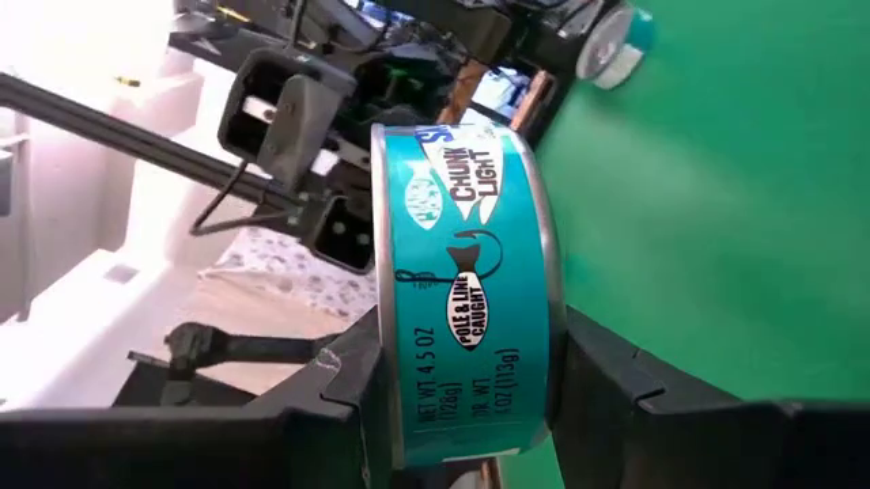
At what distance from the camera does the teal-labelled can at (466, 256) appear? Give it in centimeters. 8.1 centimeters.
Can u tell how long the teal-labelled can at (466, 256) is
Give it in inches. 2.8 inches.
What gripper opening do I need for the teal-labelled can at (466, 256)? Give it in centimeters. 3.4 centimeters.
